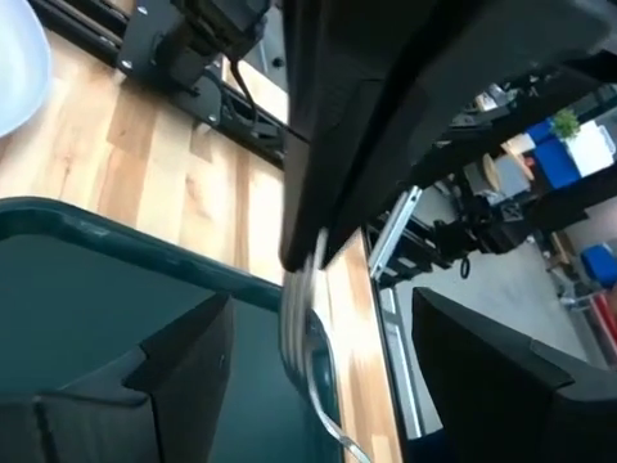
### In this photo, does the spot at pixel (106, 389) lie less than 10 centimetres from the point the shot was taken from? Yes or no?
yes

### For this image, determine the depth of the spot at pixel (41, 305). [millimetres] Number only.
273

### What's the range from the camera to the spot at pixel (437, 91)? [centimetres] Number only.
9.2

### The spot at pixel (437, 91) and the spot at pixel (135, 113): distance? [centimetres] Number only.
40.3

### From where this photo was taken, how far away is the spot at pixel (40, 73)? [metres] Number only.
0.323

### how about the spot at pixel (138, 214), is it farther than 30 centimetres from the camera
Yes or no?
yes

